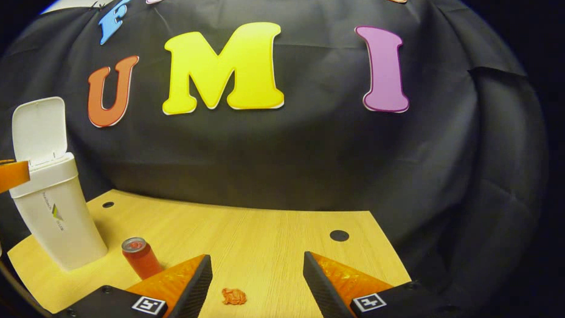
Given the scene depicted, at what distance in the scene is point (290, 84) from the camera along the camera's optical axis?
1.508 ft

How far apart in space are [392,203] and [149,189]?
0.86 metres

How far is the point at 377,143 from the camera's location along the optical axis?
499 mm

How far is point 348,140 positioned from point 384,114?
0.14 m

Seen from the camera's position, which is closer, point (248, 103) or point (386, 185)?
point (248, 103)

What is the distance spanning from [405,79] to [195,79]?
59.4 cm

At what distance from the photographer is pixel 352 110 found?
1.543ft

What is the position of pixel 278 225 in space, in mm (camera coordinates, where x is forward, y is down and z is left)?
(514, 210, 8)

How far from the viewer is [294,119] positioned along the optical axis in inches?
19.05

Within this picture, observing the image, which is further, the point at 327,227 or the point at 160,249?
the point at 327,227

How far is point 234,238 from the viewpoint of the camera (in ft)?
1.46

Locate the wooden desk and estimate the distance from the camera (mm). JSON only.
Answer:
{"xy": [256, 231], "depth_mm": 480}

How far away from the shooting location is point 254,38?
430 millimetres

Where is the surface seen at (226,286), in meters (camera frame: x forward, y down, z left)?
(0.283, 0.272, 0.098)

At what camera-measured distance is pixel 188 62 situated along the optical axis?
45.1 cm

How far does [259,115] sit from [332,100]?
192 mm

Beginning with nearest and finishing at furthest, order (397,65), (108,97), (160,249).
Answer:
(160,249) < (397,65) < (108,97)

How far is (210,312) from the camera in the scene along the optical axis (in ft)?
0.69
